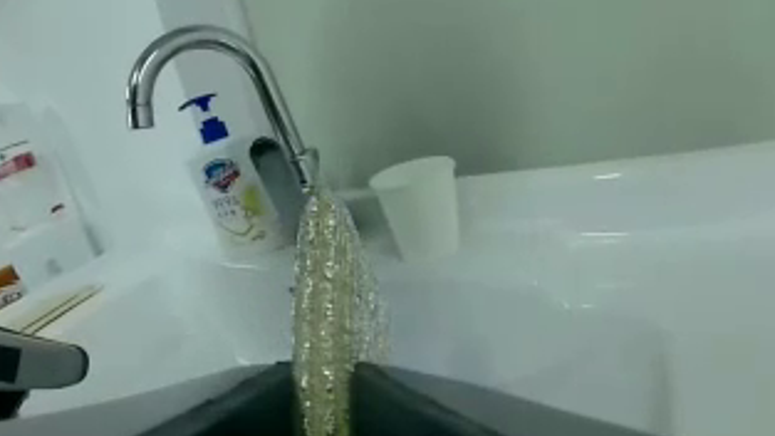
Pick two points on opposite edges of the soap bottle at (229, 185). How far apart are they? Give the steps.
Real span ≈ 19.3 cm
Edges: (194, 100), (257, 251)
Apparent span = √((257 − 194)² + (251 − 100)²) = 164 px
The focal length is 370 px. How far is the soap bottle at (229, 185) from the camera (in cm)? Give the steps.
Depth = focal length × real span ÷ apparent span = 370 × 19.3 ÷ 164 = 43.5 cm
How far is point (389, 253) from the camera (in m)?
0.340
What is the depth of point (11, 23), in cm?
124.2
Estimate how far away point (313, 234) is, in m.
0.113
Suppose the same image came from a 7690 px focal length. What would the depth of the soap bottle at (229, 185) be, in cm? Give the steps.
Depth = focal length × real span ÷ apparent span = 7690 × 19.3 ÷ 164 = 905.0 cm
